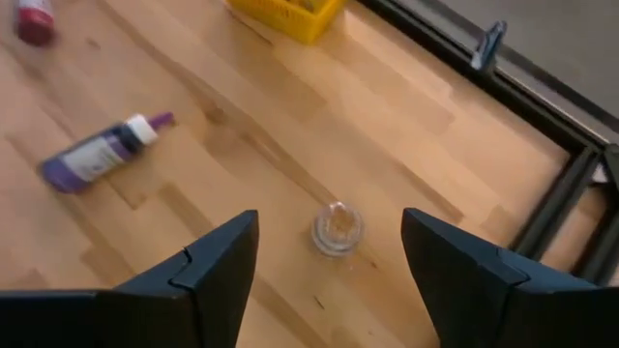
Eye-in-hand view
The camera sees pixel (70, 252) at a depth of 11.0 inches.
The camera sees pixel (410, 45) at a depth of 14.9 inches.
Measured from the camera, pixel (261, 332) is 10.3 inches away.
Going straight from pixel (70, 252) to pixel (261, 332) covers 7.3 inches.
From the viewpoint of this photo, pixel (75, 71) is 13.7 inches away.
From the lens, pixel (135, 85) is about 13.5 inches away.
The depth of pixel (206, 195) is 11.9 inches.
